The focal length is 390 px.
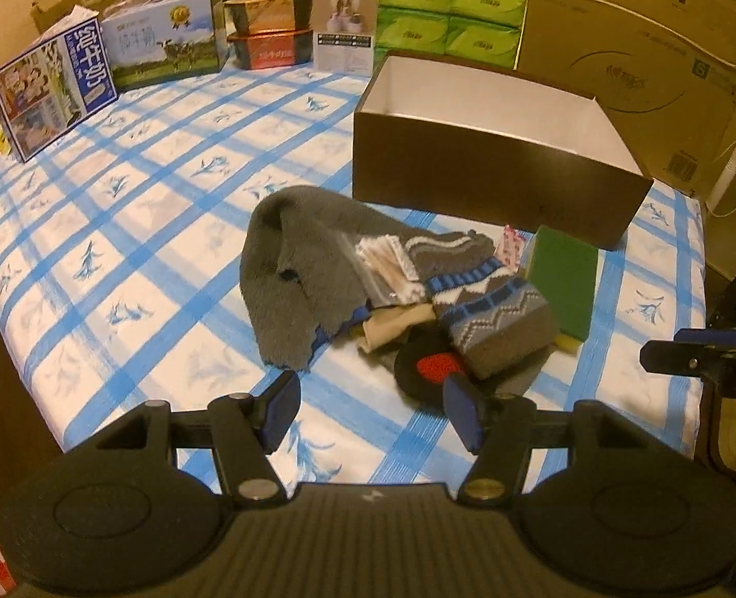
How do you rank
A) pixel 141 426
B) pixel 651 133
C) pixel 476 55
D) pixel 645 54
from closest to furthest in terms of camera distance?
pixel 141 426
pixel 645 54
pixel 651 133
pixel 476 55

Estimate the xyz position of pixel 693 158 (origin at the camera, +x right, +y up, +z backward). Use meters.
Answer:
(0.578, 0.243, -0.466)

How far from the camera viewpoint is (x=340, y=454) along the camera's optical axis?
27.8 centimetres

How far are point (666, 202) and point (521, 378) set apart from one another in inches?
18.85

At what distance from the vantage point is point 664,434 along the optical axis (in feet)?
0.908

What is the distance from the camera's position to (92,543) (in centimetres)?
3.9

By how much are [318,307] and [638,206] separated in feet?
1.233

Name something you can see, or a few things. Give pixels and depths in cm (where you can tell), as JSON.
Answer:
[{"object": "grey-and-blue patterned knit sock", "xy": [492, 308], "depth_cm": 29.9}, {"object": "grey fleece cloth", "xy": [289, 261], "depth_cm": 33.0}, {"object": "clear plastic bag", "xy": [384, 267]}, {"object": "blue-and-white checked bedsheet", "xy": [125, 204], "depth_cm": 44.0}]

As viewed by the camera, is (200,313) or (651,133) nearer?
(200,313)

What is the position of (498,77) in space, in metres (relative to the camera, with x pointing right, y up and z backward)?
(0.201, 0.338, -0.497)

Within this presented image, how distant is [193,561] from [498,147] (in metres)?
0.398

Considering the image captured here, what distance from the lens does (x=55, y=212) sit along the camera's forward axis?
0.432 m

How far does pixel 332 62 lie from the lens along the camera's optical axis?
0.686 metres

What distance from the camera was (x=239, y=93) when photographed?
0.644m

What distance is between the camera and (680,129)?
44.9 cm

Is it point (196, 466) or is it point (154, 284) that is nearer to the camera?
point (196, 466)

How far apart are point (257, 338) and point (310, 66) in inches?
26.78

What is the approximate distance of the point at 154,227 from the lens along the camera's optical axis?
1.365ft
